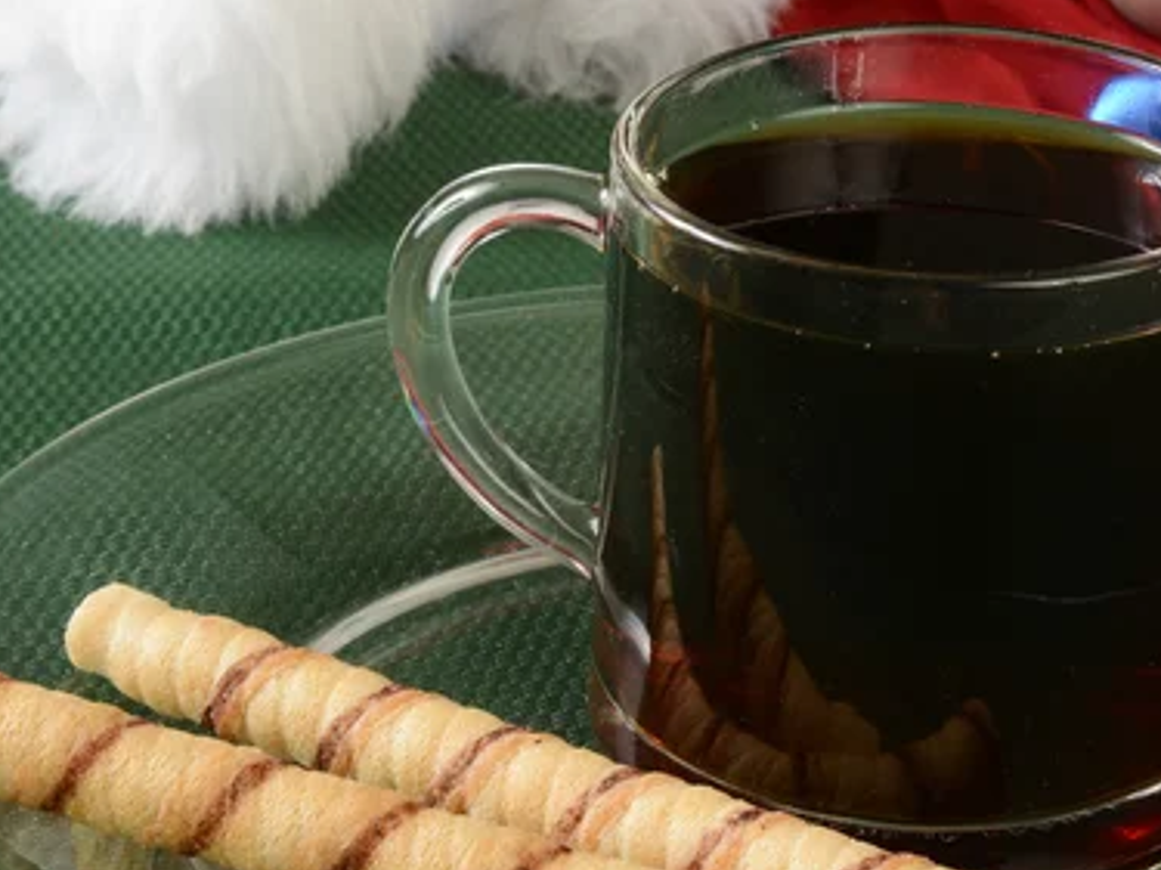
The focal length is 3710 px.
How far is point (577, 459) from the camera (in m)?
0.485
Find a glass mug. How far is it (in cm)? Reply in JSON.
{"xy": [917, 435], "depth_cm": 39.0}
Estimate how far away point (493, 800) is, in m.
0.411
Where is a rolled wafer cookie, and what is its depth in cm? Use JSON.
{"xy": [580, 800], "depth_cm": 40.8}
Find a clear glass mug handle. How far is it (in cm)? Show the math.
Pixel: (441, 363)
Endpoints: (475, 174), (509, 530)
Apparent size = √((509 - 475)² + (530 - 174)²) = 358 px
Physical size ≈ 4.3 cm
Distance from the camera = focal length × physical size / apparent size = 3710 × 4.3 / 358 = 44.6 cm
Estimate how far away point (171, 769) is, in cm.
40.7
